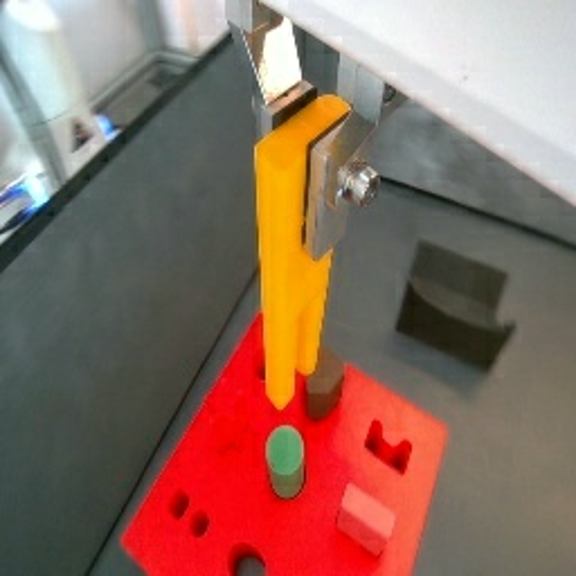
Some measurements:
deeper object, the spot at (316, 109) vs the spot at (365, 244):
the spot at (365, 244)
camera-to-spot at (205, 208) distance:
483 mm
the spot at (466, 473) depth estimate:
380 mm
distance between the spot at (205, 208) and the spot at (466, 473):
398 mm
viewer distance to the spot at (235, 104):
538 mm
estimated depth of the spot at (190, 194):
470 mm
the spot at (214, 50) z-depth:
537 mm
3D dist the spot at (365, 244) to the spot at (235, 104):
258 mm
